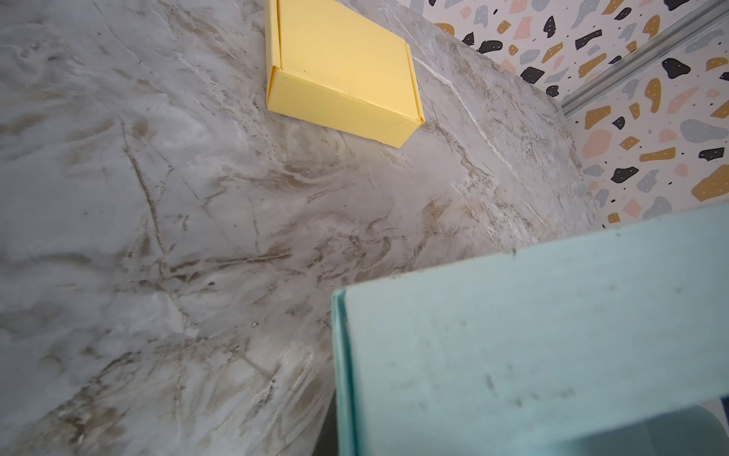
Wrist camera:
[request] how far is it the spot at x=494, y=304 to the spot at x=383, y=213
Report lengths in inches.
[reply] Approx. 7.9 inches.
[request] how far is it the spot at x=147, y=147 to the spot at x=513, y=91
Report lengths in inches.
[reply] Approx. 23.5 inches.
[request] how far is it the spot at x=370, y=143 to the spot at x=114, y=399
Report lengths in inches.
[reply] Approx. 10.6 inches.
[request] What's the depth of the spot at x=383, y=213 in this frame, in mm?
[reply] Approx. 261 millimeters.
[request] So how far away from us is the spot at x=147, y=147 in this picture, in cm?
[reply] Approx. 17.6 centimeters.
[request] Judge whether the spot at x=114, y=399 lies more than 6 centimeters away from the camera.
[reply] Yes.
